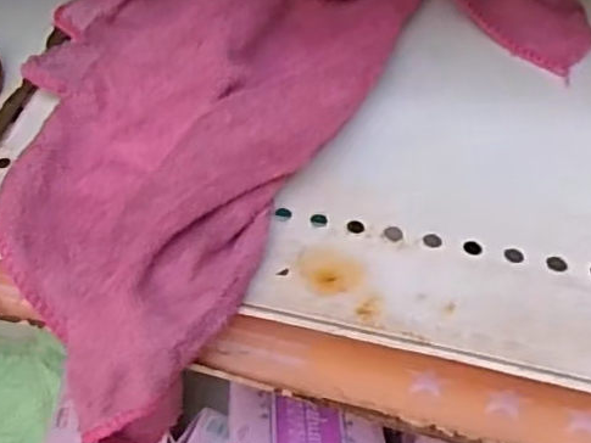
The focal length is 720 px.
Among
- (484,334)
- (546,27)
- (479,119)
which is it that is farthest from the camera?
(546,27)

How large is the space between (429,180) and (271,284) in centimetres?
7.3

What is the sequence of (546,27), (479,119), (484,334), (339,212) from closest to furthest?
1. (484,334)
2. (339,212)
3. (479,119)
4. (546,27)

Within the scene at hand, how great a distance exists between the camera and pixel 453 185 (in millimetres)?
269

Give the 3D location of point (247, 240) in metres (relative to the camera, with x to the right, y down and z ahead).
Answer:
(-0.016, 0.006, 0.238)

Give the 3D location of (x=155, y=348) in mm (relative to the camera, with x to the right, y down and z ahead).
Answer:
(-43, 39, 219)

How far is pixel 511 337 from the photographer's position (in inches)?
9.08

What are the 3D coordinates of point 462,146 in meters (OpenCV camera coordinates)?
(0.060, -0.028, 0.282)

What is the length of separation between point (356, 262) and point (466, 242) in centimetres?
3.7

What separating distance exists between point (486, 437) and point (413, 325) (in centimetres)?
4.3

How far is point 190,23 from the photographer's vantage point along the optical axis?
0.938 feet

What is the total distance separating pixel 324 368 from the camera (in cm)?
24.3

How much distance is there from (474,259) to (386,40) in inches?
4.45

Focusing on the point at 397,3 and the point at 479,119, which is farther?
the point at 397,3

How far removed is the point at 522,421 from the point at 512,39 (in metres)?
0.163

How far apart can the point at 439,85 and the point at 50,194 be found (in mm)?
161

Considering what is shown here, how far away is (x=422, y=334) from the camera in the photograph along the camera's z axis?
22.9cm

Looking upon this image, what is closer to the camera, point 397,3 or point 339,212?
point 339,212

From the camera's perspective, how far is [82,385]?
240mm

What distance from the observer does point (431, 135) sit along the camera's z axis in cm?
28.4

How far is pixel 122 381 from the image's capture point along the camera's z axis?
23.1cm

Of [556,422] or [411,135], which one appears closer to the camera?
[556,422]

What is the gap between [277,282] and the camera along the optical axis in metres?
0.239
